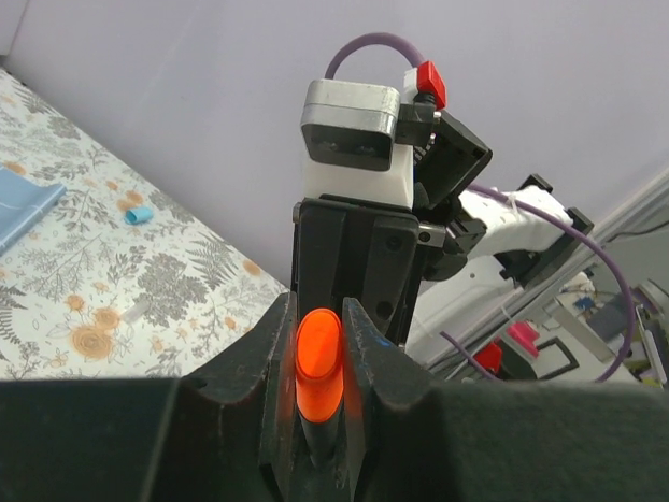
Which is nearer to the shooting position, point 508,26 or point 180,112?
point 508,26

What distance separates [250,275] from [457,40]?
1.736 feet

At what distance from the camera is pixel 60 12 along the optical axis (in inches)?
28.16

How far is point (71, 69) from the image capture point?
2.456ft

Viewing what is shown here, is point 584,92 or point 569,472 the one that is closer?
point 569,472

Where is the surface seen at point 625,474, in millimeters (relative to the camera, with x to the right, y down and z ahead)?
(21, 16, 30)

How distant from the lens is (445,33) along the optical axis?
679 millimetres

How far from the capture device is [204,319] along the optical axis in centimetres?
60.3

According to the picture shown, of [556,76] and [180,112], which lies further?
[180,112]

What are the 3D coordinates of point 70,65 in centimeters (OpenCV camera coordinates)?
(-47.9, -33.7, 74.6)

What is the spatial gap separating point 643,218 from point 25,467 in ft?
2.954

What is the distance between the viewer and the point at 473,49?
2.245 ft

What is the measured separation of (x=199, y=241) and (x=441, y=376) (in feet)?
1.884

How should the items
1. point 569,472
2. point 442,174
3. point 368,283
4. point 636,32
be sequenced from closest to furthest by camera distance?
point 569,472
point 368,283
point 442,174
point 636,32

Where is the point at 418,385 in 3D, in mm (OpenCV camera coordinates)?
(15, 23, 74)

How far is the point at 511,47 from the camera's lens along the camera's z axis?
2.224 ft

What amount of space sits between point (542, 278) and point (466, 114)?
31.9 centimetres

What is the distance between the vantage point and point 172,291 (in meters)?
0.598

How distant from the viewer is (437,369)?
35.55 inches

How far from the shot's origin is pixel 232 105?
2.471 ft

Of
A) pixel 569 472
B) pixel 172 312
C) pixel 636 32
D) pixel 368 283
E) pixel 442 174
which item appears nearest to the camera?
pixel 569 472

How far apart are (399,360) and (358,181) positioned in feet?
0.464

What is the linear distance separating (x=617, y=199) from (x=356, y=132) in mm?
757
